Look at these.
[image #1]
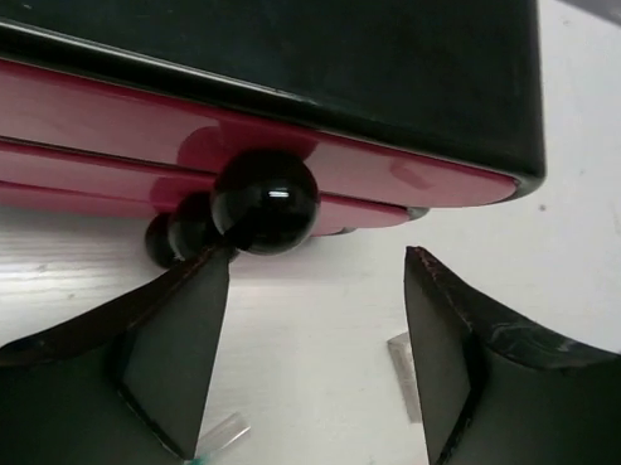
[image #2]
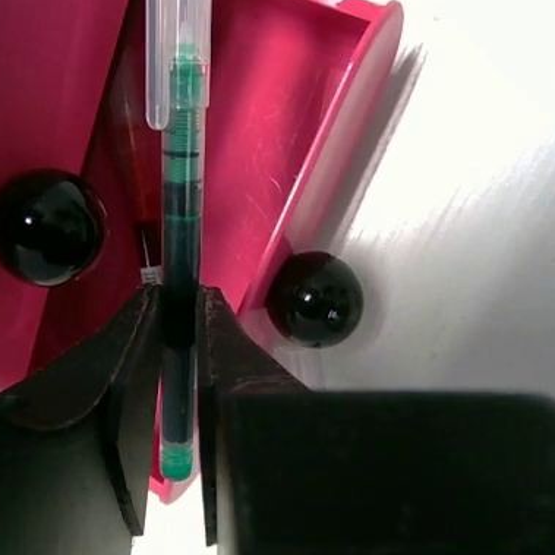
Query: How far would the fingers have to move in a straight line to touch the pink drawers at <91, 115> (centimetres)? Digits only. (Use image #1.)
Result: 7.2
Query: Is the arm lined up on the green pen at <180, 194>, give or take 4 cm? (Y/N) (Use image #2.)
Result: Y.
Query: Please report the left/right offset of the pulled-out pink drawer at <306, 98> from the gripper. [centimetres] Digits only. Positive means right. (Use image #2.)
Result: 4.2
